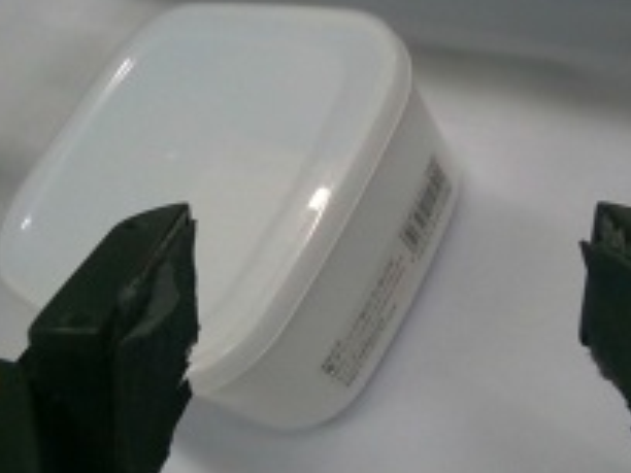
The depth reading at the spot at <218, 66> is 20.3 centimetres.
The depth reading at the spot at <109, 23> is 39.5 centimetres.
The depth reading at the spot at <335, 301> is 17.1 centimetres.
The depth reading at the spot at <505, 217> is 20.7 centimetres.
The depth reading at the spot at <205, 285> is 16.2 centimetres.
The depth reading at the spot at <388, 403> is 19.7 centimetres.
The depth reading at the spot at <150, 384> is 8.3 centimetres.
